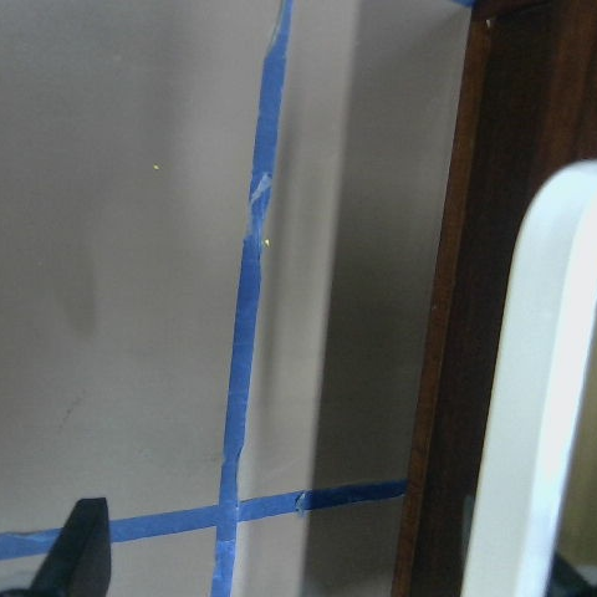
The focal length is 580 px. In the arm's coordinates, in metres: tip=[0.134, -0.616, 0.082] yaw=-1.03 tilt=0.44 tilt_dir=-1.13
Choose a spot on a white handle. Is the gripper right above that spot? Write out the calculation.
White handle: at (556, 374)
Where the gripper would land: (175, 409)
Offset right in the image ≈ 0.036 m
Offset up in the image ≈ 0.047 m
Image right, in the arm's axes = (cos(yaw), sin(yaw)) = (cos(-1.03), sin(-1.03)) = (0.515, -0.857)
Image up, in the arm's axes = (-sin(yaw), cos(yaw)) = (0.857, 0.515)
Move = offset right × image right + offset up × image up = 0.036 × (0.515, -0.857) + 0.047 × (0.857, 0.515) = (0.059, -0.007) m
Target = tip + move = (0.134, -0.616) + (0.059, -0.007) = (0.193, -0.623) m
Distance to move = √(0.059² + (-0.007)²) = 0.059 m
Lined up (within 0.02 m)? 0.059 ≥ 0.02, so no
